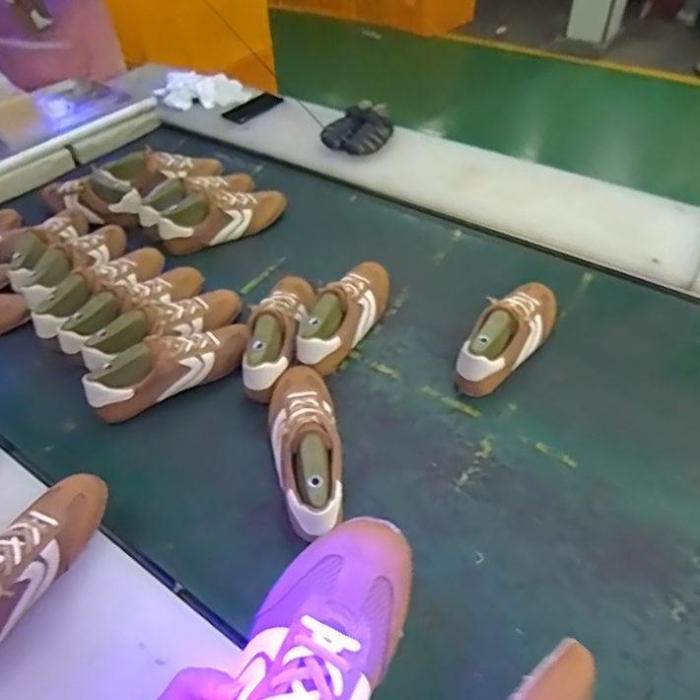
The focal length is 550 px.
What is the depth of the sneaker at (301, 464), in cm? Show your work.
Edges: (291, 366), (323, 535)
Physical size across the line of sight ~ 22.7 cm
Size in pixels = sqrt((323 - 291)**2 + (535 - 366)**2) = 172 px
Distance = focal length * physical size / size in pixels = 550 * 22.7 / 172 = 72.6 cm
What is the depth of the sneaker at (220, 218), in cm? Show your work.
Edges: (156, 232), (284, 195)
Physical size across the line of sight ~ 27.1 cm
Size in pixels = sqrt((284 - 156)**2 + (232 - 195)**2) = 133 px
Distance = focal length * physical size / size in pixels = 550 * 27.1 / 133 = 112.1 cm
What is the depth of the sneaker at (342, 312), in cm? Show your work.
Edges: (381, 265), (299, 362)
Physical size across the line of sight ~ 21.2 cm
Size in pixels = sqrt((381 - 299)**2 + (362 - 265)**2) = 127 px
Distance = focal length * physical size / size in pixels = 550 * 21.2 / 127 = 91.8 cm
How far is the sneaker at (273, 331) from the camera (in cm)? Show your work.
Edges: (294, 276), (251, 398)
Physical size across the line of sight ~ 21.0 cm
Size in pixels = sqrt((294 - 251)**2 + (398 - 276)**2) = 129 px
Distance = focal length * physical size / size in pixels = 550 * 21.0 / 129 = 89.5 cm
